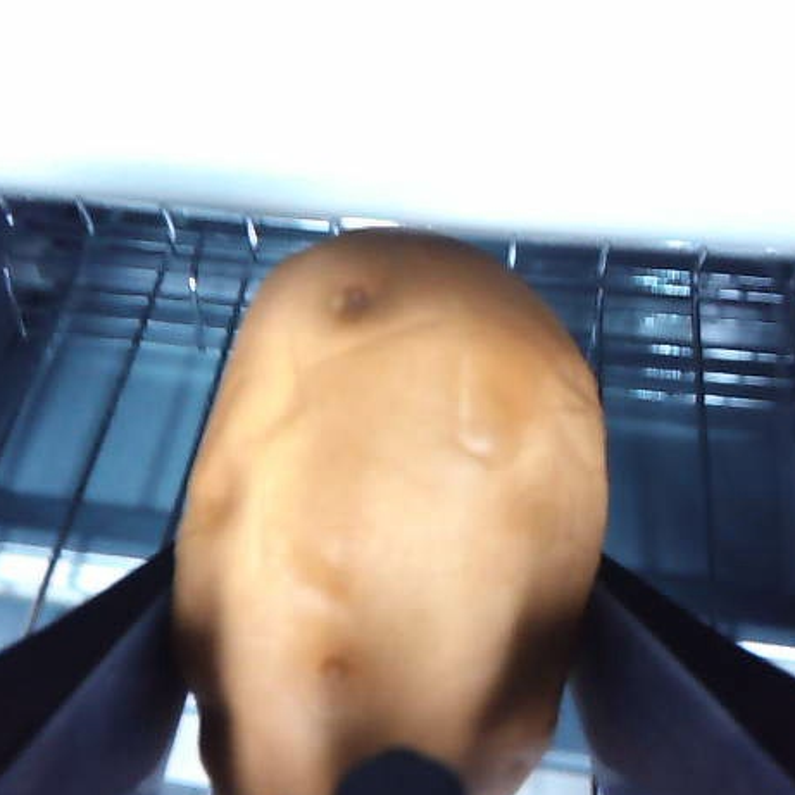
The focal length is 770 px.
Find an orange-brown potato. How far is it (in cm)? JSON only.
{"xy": [388, 544], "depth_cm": 8.3}
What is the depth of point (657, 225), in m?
0.07
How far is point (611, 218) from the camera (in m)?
0.07
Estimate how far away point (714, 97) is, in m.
0.06
